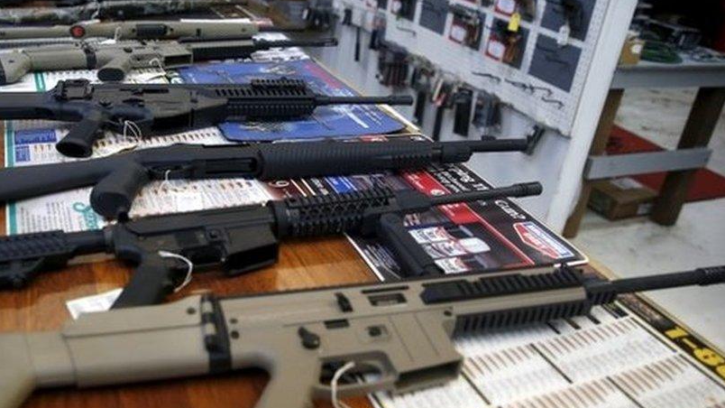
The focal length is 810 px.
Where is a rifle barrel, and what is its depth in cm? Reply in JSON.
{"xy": [490, 193], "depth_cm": 119.9}
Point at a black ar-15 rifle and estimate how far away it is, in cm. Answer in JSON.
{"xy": [161, 242], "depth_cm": 102.9}
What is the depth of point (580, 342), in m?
0.975
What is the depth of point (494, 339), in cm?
96.5
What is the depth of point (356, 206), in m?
1.138
